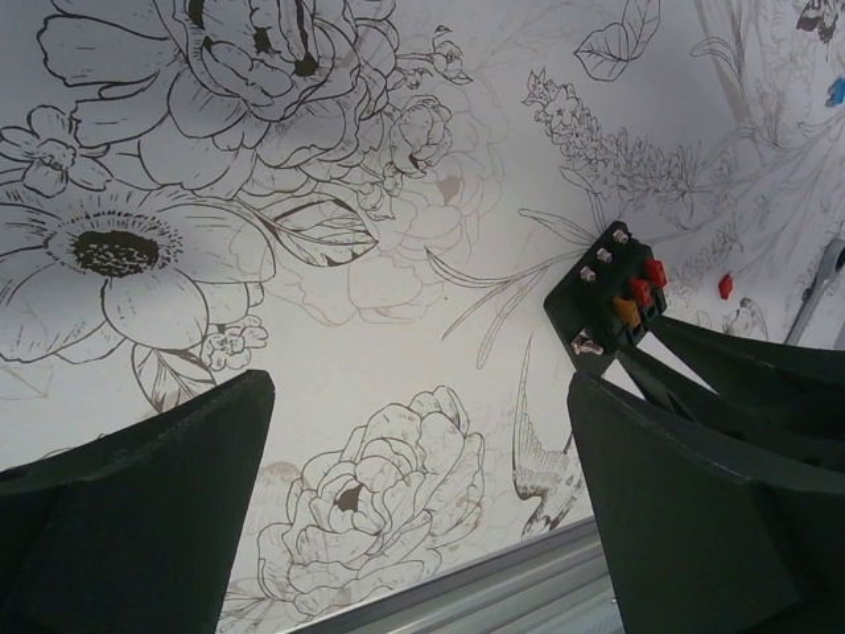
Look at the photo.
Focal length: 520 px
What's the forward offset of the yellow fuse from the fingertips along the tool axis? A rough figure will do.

I'd say 10cm.

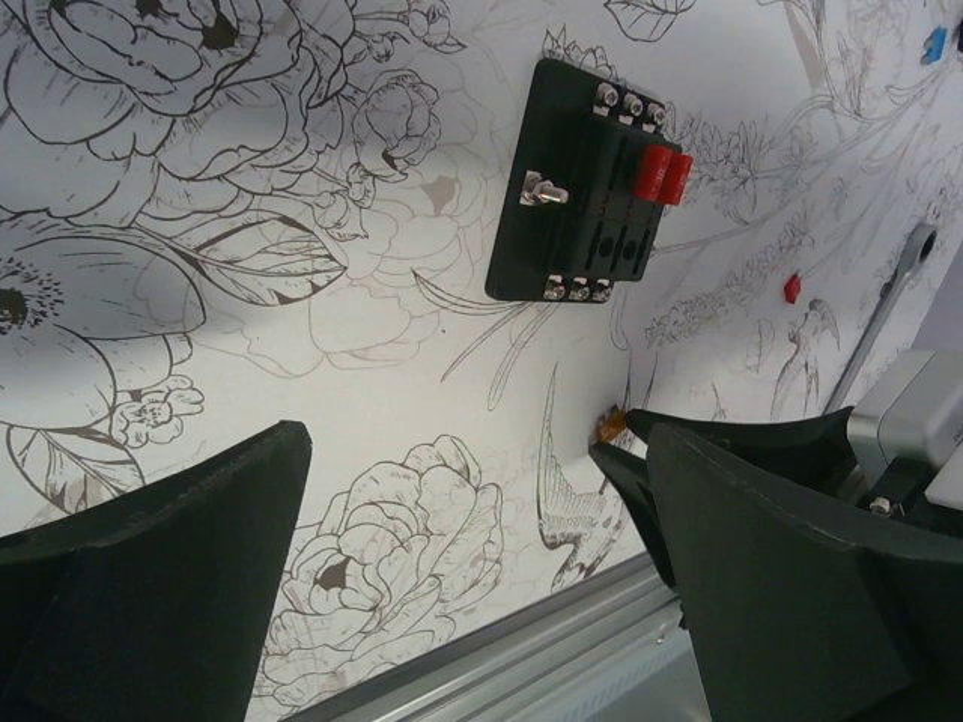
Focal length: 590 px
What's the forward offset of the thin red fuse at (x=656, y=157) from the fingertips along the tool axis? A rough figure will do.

I'd say 11cm.

